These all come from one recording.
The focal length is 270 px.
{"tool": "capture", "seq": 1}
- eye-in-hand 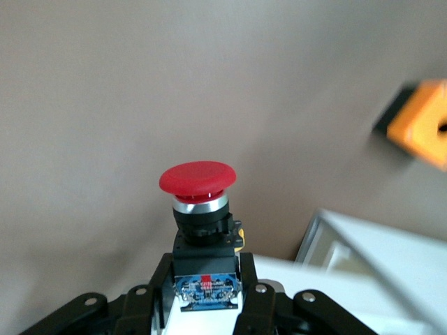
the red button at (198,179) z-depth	13.6 cm
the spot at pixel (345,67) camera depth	34.7 cm
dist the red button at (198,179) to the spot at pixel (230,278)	5.5 cm
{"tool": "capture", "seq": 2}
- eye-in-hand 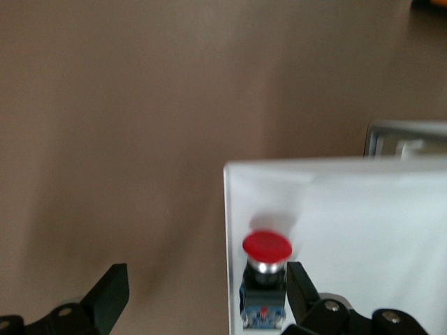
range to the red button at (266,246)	22.1 cm
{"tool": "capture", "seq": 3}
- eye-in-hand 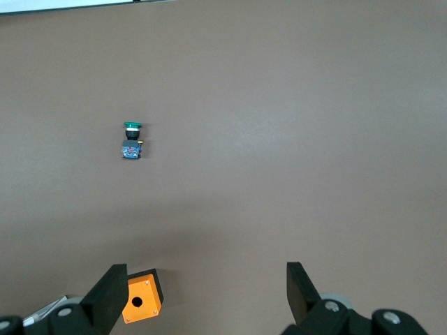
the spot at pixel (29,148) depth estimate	59.9 cm
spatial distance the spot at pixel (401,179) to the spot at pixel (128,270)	67.0 cm
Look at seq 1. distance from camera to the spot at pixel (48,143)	34.2 cm
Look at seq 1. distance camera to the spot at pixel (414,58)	35.2 cm
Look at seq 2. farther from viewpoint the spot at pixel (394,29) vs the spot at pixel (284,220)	the spot at pixel (394,29)
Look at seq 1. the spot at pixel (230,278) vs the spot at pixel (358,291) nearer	the spot at pixel (230,278)
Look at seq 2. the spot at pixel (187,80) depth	33.8 cm
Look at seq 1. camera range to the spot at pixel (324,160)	38.5 cm
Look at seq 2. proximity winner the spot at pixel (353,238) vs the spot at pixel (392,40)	the spot at pixel (353,238)
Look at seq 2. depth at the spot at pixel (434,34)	32.2 cm
